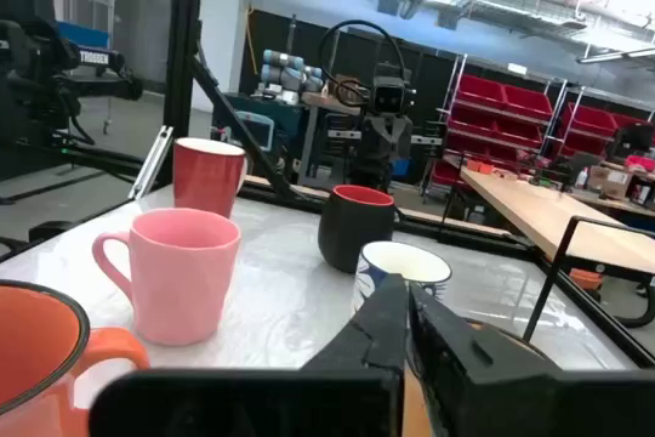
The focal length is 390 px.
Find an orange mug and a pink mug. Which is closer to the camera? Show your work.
Orange mug: at (38, 345), depth: about 21.0 cm
Pink mug: at (197, 249), depth: about 30.2 cm
Compare the depths: 21.0 < 30.2
Answer: orange mug
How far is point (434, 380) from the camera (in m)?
0.077
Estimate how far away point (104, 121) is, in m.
4.512
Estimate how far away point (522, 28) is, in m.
4.679
